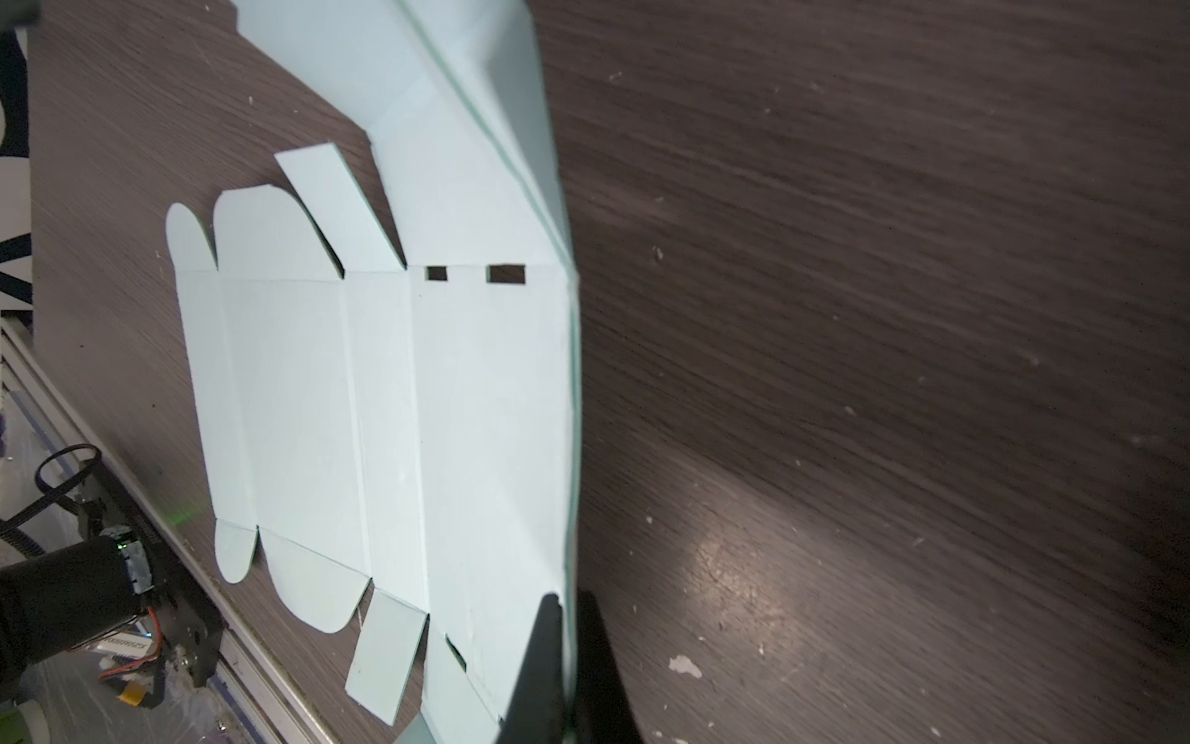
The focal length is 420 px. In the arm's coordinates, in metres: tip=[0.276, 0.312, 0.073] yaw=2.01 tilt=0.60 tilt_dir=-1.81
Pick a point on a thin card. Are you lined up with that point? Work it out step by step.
Thin card: pixel (308, 386)
Spot straight below the gripper: (641, 515)
Error right in the image ≈ -0.156 m
Error up in the image ≈ 0.036 m
Image right, in the arm's axes = (cos(yaw), sin(yaw)) = (cos(2.01), sin(2.01)) = (-0.425, 0.905)
Image up, in the arm's axes = (-sin(yaw), cos(yaw)) = (-0.905, -0.425)
Move = error right · image right + error up · image up = -0.156 · (-0.425, 0.905) + 0.036 · (-0.905, -0.425) = (0.034, -0.156) m
New position = tip + move = (0.276, 0.312) + (0.034, -0.156) = (0.310, 0.156) m
Distance to move = √(0.034² + (-0.156)²) = 0.160 m
Lined up (within 0.02 m)? 0.160 ≥ 0.02, so no
